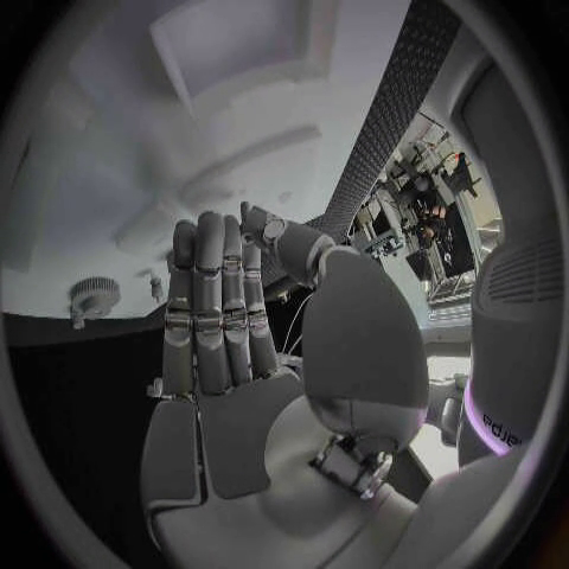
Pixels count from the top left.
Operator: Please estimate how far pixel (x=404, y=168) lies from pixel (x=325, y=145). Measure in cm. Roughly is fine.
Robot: roughly 260 centimetres
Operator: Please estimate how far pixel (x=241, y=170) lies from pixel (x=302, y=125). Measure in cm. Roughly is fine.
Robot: roughly 5 centimetres
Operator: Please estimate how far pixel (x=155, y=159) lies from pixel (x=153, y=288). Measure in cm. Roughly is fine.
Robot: roughly 13 centimetres
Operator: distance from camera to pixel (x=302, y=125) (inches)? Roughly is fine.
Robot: roughly 4 inches
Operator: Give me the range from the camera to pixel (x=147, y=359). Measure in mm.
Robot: roughly 346 millimetres
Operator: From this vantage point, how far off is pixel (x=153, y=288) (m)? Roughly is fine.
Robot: roughly 0.15 metres
